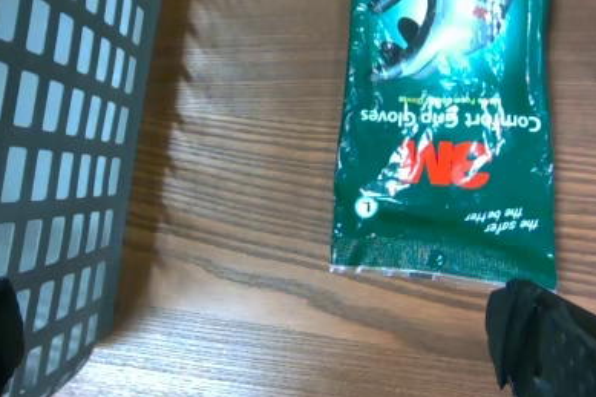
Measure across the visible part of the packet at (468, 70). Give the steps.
Physical span ≈ 12.6 cm
Edges: (348, 69), (544, 72)
Span in the image = √((544 - 348)² + (72 - 69)²) = 196 px
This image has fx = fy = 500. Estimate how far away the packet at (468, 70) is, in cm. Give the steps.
Distance = focal length × physical span / span in the image = 500 × 12.6 / 196 = 32.1 cm
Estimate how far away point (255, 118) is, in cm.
38.4
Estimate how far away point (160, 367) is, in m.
0.381
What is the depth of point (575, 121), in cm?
32.8
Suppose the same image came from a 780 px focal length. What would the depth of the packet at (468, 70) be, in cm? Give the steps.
Distance = focal length × physical span / span in the image = 780 × 12.6 / 196 = 50.1 cm
